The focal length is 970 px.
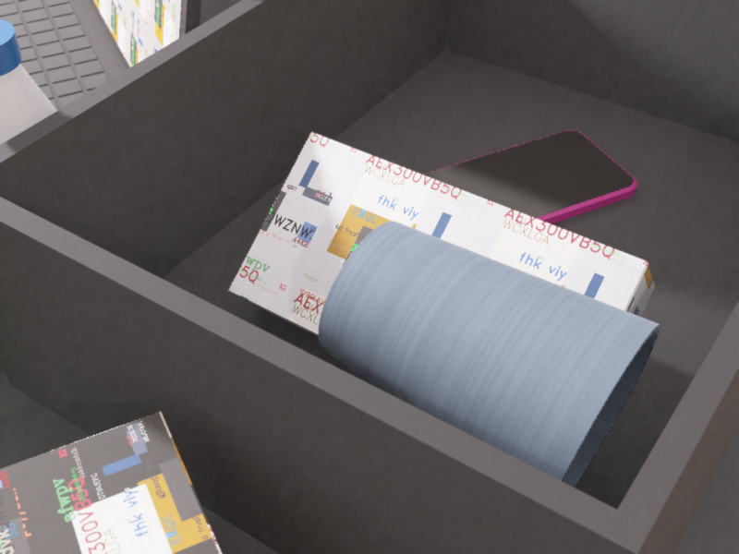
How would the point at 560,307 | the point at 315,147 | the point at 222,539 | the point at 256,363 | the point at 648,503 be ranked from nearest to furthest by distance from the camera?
1. the point at 648,503
2. the point at 256,363
3. the point at 560,307
4. the point at 222,539
5. the point at 315,147

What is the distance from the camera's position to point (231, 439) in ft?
1.199

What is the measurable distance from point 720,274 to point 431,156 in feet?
0.610

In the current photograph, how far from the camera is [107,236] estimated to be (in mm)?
474

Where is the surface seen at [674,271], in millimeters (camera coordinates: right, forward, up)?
(164, 521, 3)

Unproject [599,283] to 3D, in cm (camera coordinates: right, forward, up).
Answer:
(9.7, 40.9, -0.3)

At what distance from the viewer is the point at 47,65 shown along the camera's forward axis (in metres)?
0.672

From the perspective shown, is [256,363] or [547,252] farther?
[547,252]

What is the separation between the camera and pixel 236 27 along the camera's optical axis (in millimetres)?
496

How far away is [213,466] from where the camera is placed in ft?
1.274

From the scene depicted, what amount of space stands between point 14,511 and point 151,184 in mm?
202

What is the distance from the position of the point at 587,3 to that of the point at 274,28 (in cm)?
21.4

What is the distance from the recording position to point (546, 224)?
0.424m

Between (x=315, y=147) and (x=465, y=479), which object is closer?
(x=465, y=479)

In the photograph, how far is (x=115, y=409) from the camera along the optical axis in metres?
0.413

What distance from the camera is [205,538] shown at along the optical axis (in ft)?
1.051

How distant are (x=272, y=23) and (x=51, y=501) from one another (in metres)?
0.288
